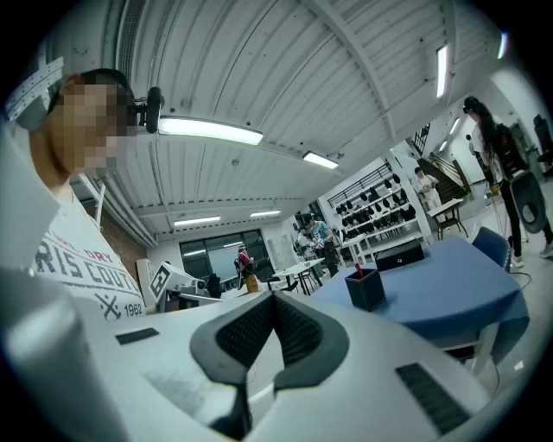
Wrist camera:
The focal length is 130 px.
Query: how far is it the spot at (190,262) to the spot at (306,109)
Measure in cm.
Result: 463.1 centimetres.
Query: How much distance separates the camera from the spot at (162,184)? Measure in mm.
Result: 1788 millimetres.
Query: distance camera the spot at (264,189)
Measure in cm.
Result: 325.6 centimetres.
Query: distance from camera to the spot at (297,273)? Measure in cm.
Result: 173.7 centimetres.
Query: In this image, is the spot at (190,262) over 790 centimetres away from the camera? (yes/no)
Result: No.
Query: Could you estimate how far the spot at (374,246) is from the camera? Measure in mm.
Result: 3082 millimetres.
